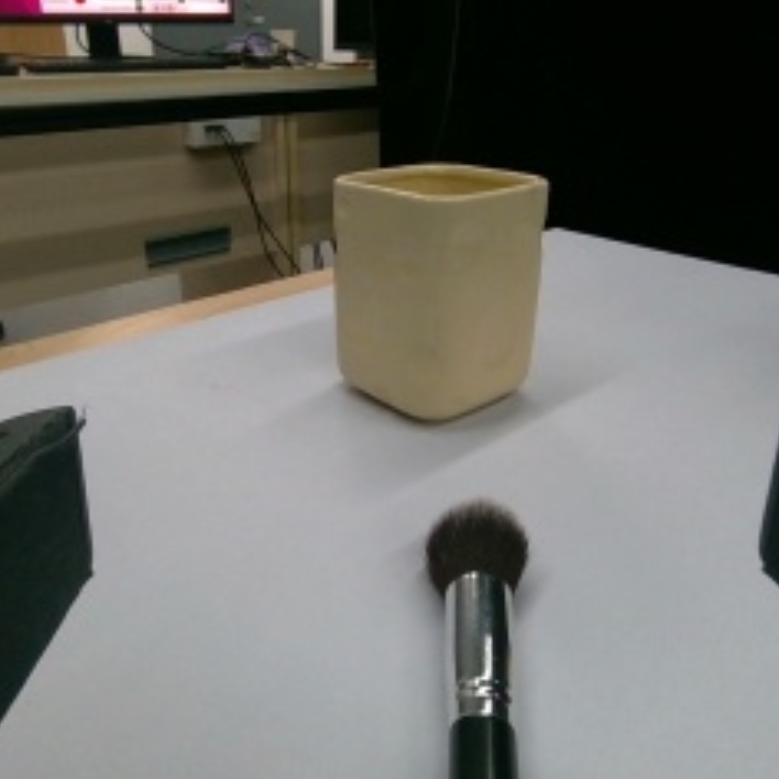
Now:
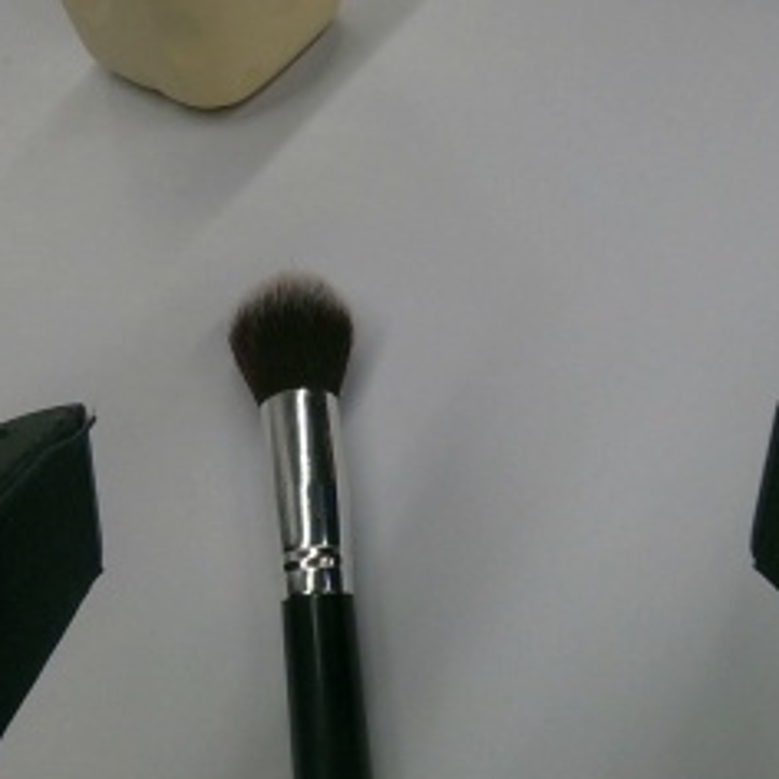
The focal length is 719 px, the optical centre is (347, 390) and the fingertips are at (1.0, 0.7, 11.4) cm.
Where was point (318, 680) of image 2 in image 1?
out of view
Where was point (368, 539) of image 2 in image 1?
[529, 698]
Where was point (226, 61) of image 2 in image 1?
[444, 387]
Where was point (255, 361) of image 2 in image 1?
[451, 550]
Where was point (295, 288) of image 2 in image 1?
[492, 506]
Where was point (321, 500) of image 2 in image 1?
[495, 650]
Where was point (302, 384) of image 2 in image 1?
[486, 570]
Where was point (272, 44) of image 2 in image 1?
[476, 387]
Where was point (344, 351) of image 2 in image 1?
[521, 563]
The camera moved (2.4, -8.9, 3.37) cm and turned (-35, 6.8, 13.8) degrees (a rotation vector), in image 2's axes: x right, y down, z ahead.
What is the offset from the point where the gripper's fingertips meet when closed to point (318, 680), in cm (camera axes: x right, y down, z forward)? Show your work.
In image 1: out of view, so can't triangulate
Depth by eye ≈ 15.3 cm
Right of the camera = (x − centre x) × depth ÷ focal length = (318 − 347) × 15.3 ÷ 719 = -0.6 cm
Down from the camera = (y − centre y) × depth ÷ focal length = (680 − 390) × 15.3 ÷ 719 = 6.2 cm
Offset = (right, down, depth) − fingertips = (-0.6, 6.2, 15.3) − (1.0, 0.7, 11.4) = (-1.6, 5.5, 3.9) cm
Between the fingers? no
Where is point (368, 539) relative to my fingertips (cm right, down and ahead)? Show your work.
In image 1: (529, 698)
Lens distortion: small
Without the rotation = (529, 698) rotated by (35, -6.8, -13.8) degrees = (444, 203)
Shift in y = 203 − 539 = -336 px
Pixels from centre = 203 − 390 = -187 px
Depth = (focal length × move down − pixels from centre × move ahead) ÷ shift = (719 × (-8.9) − (-187) × 3.37) ÷ (-336) = (-6399.1 − (-630.19)) ÷ (-336) = -5768.91 ÷ (-336) = 17.2 cm
Right of the camera = (x − centre x) × depth ÷ focal length = (368 − 347) × 17.2 ÷ 719 = 0.5 cm
Down from the camera = (y − centre y) × depth ÷ focal length = (539 − 390) × 17.2 ÷ 719 = 3.6 cm
Offset = (right, down, depth) − fingertips = (0.5, 3.6, 17.2) − (1.0, 0.7, 11.4) = (-0.5, 2.9, 5.8) cm
Between the fingers? no
